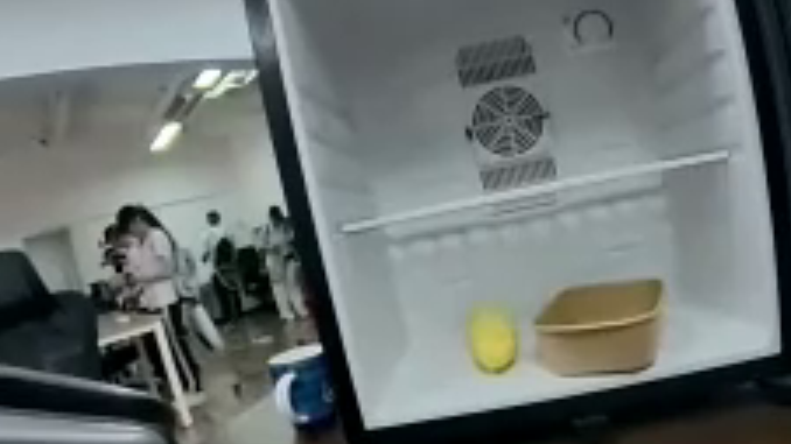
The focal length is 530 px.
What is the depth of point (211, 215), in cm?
467.2
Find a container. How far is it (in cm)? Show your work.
Position in the image: (603, 326)
Opposite edges: (537, 328), (659, 328)
Apparent size = 659 − 537 = 122 px
Real size ≈ 10.6 cm
Depth = focal length × real size ÷ apparent size = 530 × 10.6 ÷ 122 = 46.0 cm
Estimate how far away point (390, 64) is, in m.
0.60
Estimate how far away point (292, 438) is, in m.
0.61
